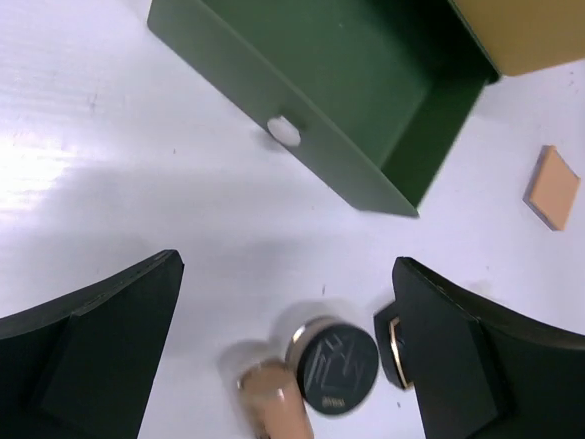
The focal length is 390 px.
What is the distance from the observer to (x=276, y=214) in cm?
26.0

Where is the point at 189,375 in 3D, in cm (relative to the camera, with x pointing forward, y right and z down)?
(23.8, -6.2, 9.4)

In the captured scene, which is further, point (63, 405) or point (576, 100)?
point (576, 100)

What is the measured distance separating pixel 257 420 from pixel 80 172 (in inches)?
6.76

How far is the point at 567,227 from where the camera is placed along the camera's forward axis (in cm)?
43.3

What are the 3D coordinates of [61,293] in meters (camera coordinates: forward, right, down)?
(0.204, -0.119, 0.038)

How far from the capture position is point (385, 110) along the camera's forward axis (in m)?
0.30

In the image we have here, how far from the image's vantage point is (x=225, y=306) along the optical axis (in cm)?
24.7

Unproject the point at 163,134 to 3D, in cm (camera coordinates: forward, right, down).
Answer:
(22.4, -7.3, -4.8)

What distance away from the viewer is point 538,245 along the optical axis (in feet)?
1.33

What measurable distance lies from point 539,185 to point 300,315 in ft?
0.95

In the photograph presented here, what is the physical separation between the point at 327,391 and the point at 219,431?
0.07m

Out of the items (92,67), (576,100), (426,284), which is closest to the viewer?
(426,284)

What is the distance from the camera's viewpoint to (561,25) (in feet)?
0.67

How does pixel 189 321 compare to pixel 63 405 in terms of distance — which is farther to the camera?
pixel 189 321

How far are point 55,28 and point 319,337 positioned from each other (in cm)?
22.7

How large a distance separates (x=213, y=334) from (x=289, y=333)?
5.4 centimetres

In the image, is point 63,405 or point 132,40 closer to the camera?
point 63,405

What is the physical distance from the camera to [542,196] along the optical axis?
392 millimetres

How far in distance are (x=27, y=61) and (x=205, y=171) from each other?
0.10m

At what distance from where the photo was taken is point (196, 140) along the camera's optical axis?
0.23 metres

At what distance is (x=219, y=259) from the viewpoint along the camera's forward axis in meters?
0.24

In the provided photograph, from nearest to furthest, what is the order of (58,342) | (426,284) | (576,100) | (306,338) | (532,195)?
(58,342)
(426,284)
(306,338)
(532,195)
(576,100)
